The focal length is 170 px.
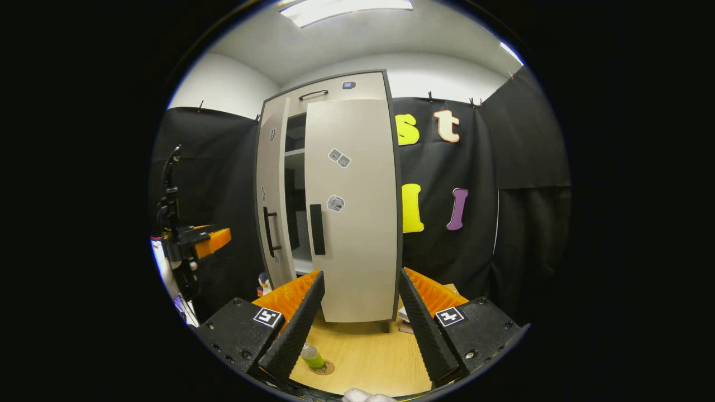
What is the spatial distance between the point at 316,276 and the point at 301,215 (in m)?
0.761

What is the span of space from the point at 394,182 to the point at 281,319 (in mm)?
417

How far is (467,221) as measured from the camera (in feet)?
2.934

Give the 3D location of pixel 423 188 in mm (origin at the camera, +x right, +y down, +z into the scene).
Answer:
(382, -171, 920)

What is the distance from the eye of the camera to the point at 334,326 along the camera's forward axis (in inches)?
22.60

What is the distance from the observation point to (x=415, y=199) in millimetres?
935

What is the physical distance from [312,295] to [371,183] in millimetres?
363

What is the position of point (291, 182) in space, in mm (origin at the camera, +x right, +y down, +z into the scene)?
(-337, -184, 807)

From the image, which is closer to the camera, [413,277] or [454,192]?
[413,277]

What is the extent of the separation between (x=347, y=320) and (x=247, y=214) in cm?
80.8

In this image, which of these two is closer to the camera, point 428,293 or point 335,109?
point 428,293

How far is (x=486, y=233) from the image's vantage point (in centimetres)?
86.6

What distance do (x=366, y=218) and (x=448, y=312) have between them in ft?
1.249

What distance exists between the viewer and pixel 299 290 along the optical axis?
0.111 m

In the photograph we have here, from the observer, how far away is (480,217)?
870 millimetres

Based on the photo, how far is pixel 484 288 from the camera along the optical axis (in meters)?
0.880

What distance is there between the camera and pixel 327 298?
476 millimetres

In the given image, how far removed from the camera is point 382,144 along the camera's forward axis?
0.413 metres

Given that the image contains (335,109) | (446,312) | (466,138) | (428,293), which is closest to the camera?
(446,312)

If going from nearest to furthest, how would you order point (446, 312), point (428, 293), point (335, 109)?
1. point (446, 312)
2. point (428, 293)
3. point (335, 109)

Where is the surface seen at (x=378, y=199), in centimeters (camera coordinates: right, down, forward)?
(5.3, -4.5, 43.4)

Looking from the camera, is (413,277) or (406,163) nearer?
(413,277)

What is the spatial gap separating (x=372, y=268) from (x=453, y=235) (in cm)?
72.1
